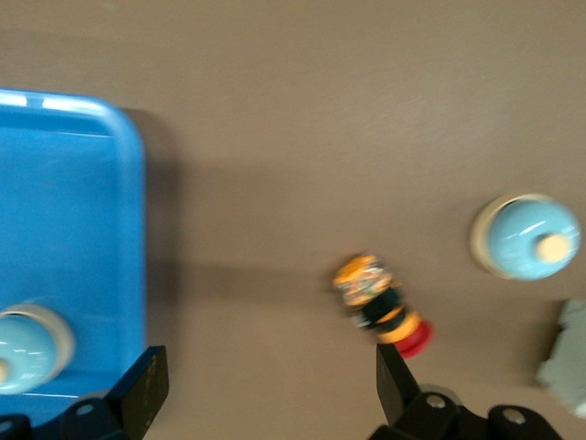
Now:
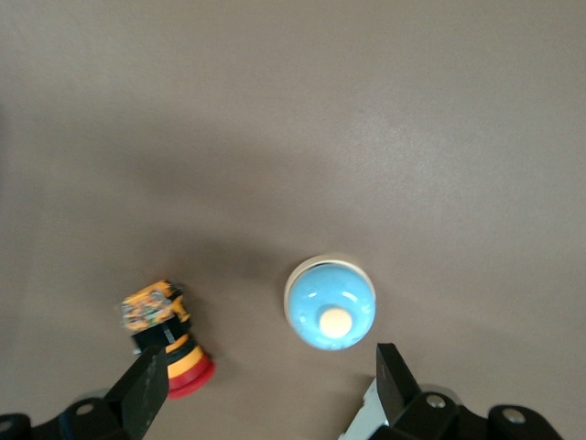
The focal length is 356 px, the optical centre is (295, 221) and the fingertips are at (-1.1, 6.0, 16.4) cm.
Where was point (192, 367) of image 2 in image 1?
[416, 328]
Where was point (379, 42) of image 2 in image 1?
out of view
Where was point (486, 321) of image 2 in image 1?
out of view
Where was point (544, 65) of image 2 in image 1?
out of view
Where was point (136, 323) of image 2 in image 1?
[360, 297]
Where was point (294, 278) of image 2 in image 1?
[484, 223]
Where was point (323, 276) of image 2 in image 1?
[522, 212]
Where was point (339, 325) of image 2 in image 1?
[556, 250]
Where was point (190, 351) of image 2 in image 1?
[410, 315]
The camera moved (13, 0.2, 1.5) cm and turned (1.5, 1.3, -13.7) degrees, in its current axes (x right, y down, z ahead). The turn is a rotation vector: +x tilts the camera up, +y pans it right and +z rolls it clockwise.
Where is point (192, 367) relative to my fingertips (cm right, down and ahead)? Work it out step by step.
Match in image 1: (416, 328)
Lens distortion: small
Corrected for the turn = (416, 328) rotated by (-1.5, -1.3, 13.7) degrees = (378, 362)
Disparity in x = 378 - 192 = 186 px
Pixels from centre = 378 - 295 = 83 px
Depth = (focal length · move right - pixels from centre · move ahead) / disparity = (356 · 13 - 83 · 1.5) / 186 = (4628 - 124.5) / 186 = 4503.5 / 186 = 24.2 cm
Right of the camera = (x - centre x) · depth / focal length = (192 - 295) · 24.2 / 356 = -7.0 cm
Down from the camera = (y - centre y) · depth / focal length = (367 - 221) · 24.2 / 356 = 9.9 cm
From the fingertips = (right, down, depth) - fingertips = (-7.0, 9.9, 24.2) - (-1.1, 6.0, 16.4) = (-5.9, 3.9, 7.8) cm
Would the fingertips close on that exact spot? no
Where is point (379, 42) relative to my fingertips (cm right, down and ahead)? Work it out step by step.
Match in image 1: out of view, so can't triangulate
Depth by eye ≈ 22.9 cm
Right of the camera = (x - centre x) · depth / focal length = (379 - 295) · 22.9 / 356 = 5.4 cm
Down from the camera = (y - centre y) · depth / focal length = (42 - 221) · 22.9 / 356 = -11.5 cm
From the fingertips = (right, down, depth) - fingertips = (5.4, -11.5, 22.9) - (-1.1, 6.0, 16.4) = (6.5, -17.5, 6.5) cm
Would the fingertips close on that exact spot? no
